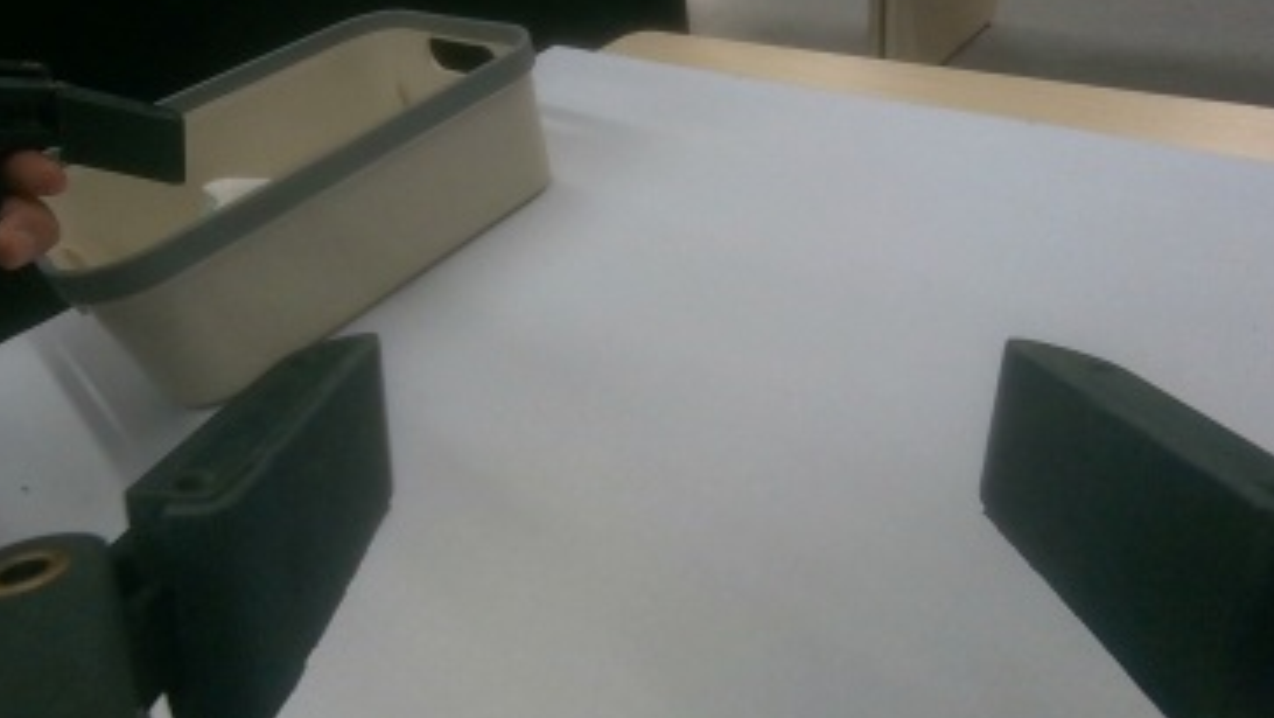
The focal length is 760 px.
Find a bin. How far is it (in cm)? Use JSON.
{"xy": [348, 197], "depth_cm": 36.4}
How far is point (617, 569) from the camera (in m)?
0.25
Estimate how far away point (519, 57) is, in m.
0.41
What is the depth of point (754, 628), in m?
0.23
